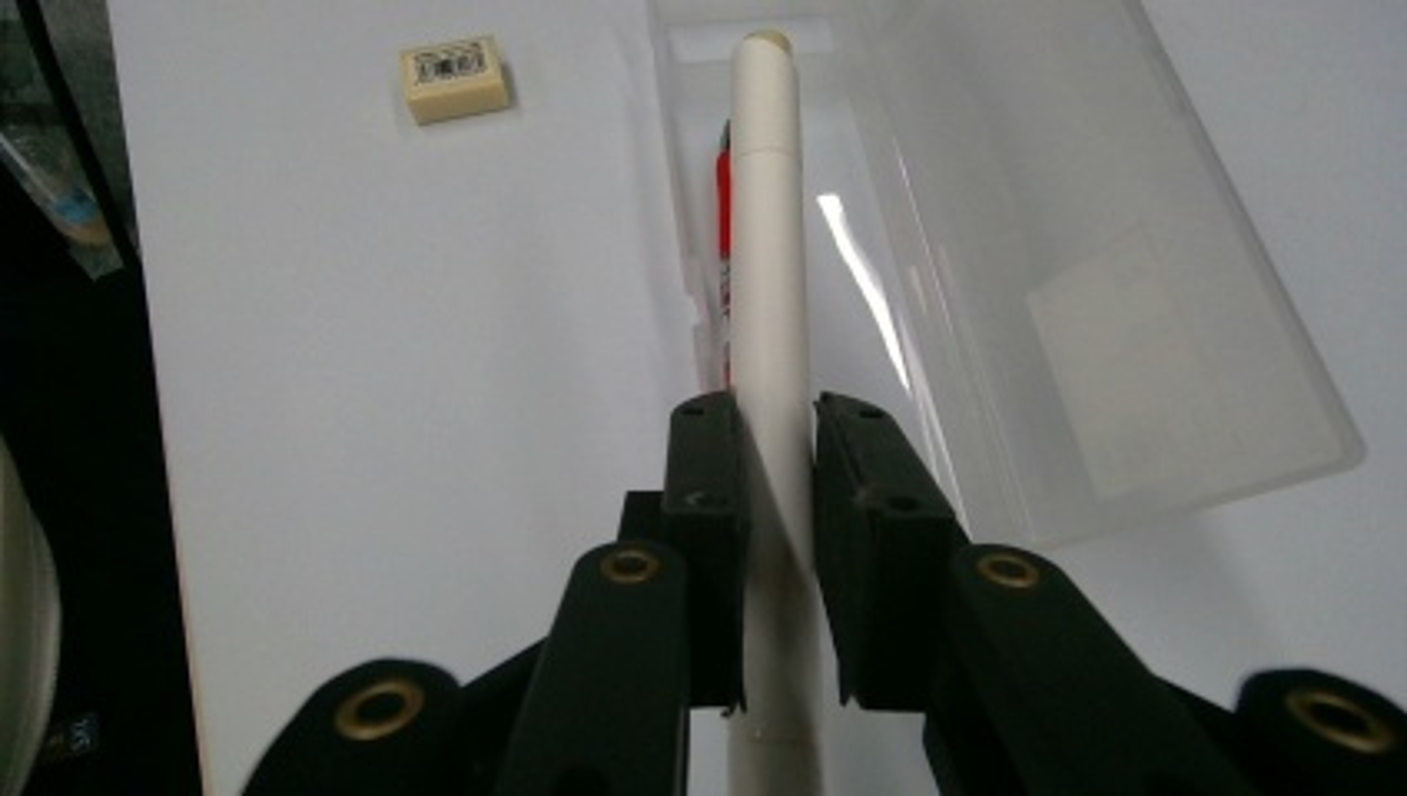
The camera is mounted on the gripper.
(1) Can you estimate how wide the small cream eraser actually is?
Solution: 3.3 cm
(2) Please compute the straight-line distance between the small cream eraser at column 452, row 81 and the white pen at column 768, row 250.
Solution: 18.8 cm
(3) Estimate depth: the small cream eraser.
Solution: 23.7 cm
(4) How far from the camera would you say the white pen is?
Solution: 9.5 cm
